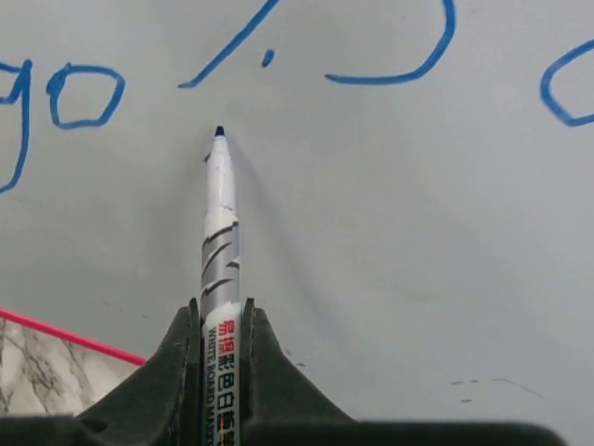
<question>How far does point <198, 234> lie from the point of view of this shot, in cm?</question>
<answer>It's about 19.7 cm away.</answer>
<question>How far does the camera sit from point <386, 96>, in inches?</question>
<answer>The depth is 6.3 in.</answer>
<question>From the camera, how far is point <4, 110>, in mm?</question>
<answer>I'd estimate 174 mm.</answer>
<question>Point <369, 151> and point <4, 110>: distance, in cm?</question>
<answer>~11.9 cm</answer>
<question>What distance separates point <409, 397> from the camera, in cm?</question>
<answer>That's 24.1 cm.</answer>
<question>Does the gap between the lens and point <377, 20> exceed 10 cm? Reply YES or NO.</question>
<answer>YES</answer>
